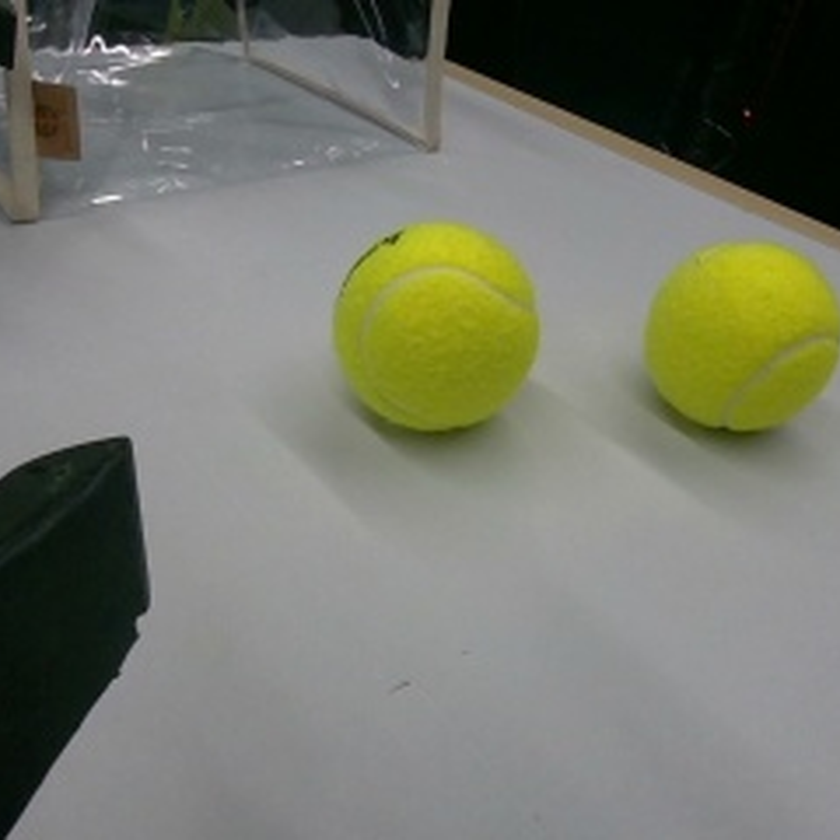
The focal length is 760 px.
Q: Tell me the distance between the camera and the tennis ball at x=435, y=306. Answer in a sentence.
A: The tennis ball at x=435, y=306 is at a depth of 21.6 centimetres.
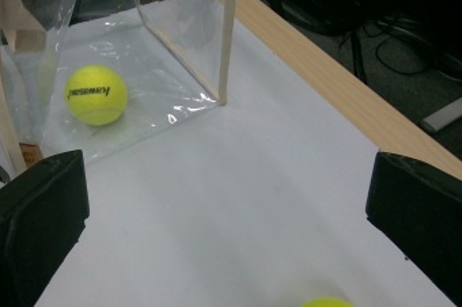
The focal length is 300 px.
Q: Tell me the distance between the camera and the yellow-green tennis ball at x=95, y=88. Answer in a sentence.
A: The yellow-green tennis ball at x=95, y=88 is at a depth of 30.3 centimetres.
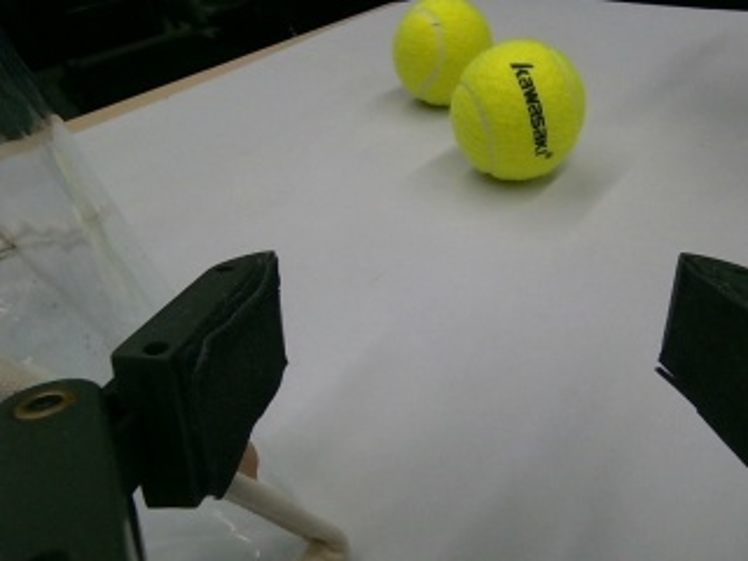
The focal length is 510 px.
Q: Tell me the distance between the camera and the tennis ball at x=517, y=108. Answer in a sentence.
A: The tennis ball at x=517, y=108 is at a depth of 22.8 centimetres.
